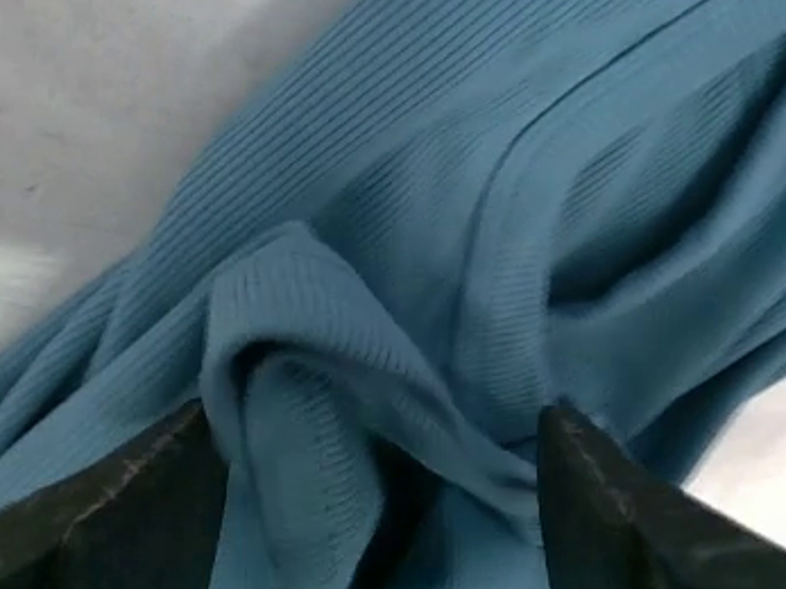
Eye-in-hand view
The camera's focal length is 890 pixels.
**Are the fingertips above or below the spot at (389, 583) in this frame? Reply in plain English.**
In the frame, the fingertips are above the spot at (389, 583).

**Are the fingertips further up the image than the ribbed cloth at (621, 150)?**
No.

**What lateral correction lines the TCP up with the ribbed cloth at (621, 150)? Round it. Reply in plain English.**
The side-to-side move that centers the gripper on the ribbed cloth at (621, 150) is 0.05m to the right.

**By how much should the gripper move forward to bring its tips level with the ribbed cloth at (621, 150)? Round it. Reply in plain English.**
The gripper's remaining advance to be level with the ribbed cloth at (621, 150) is 0.05m.

